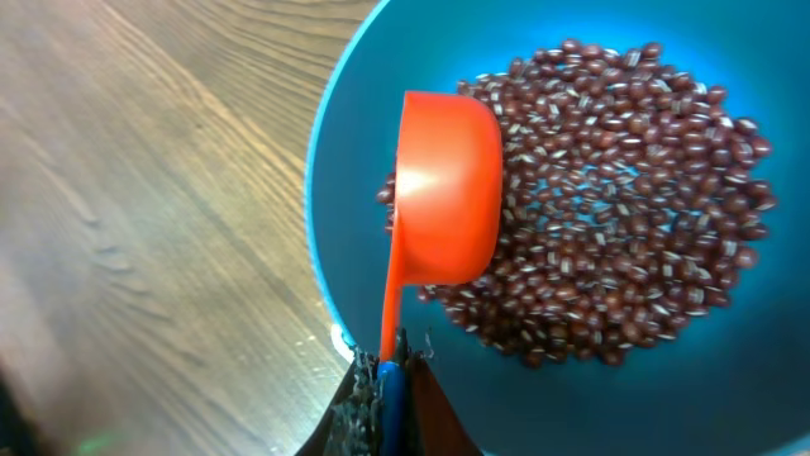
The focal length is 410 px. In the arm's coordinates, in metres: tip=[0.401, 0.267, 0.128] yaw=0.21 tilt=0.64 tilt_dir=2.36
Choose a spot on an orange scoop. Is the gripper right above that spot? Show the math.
Orange scoop: pixel (448, 152)
Where the gripper would land: (475, 330)
Offset right in the image: about 0.008 m (measured in the arm's xy plane; from this camera angle, the point appears left of the landing spot)
Offset up in the image: about 0.057 m
Image right, in the arm's axes = (cos(yaw), sin(yaw)) = (cos(0.21), sin(0.21)) = (0.978, 0.208)
Image up, in the arm's axes = (-sin(yaw), cos(yaw)) = (-0.208, 0.978)
Move = offset right * image right + offset up * image up = 0.008 * (0.978, 0.208) + 0.057 * (-0.208, 0.978) = (-0.004, 0.057) m
Goal = tip + move = (0.401, 0.267) + (-0.004, 0.057) = (0.397, 0.324) m
Distance to move = sqrt((-0.004)^2 + 0.057^2) = 0.057 m
Lined up (within 0.02 m)? 0.057 >= 0.02, so no
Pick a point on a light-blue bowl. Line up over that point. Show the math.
Light-blue bowl: pixel (706, 394)
Where the gripper would land: (475, 330)
Offset right in the image: about 0.072 m
Offset up in the image: about -0.011 m
Image right, in the arm's axes = (cos(yaw), sin(yaw)) = (cos(0.21), sin(0.21)) = (0.978, 0.208)
Image up, in the arm's axes = (-sin(yaw), cos(yaw)) = (-0.208, 0.978)
Move = offset right * image right + offset up * image up = 0.072 * (0.978, 0.208) + (-0.011) * (-0.208, 0.978) = (0.073, 0.004) m
Goal = tip + move = (0.401, 0.267) + (0.073, 0.004) = (0.474, 0.271) m
Distance to move = sqrt(0.073^2 + 0.004^2) = 0.073 m
Lined up already (within 0.02 m)? 0.073 >= 0.02, so no
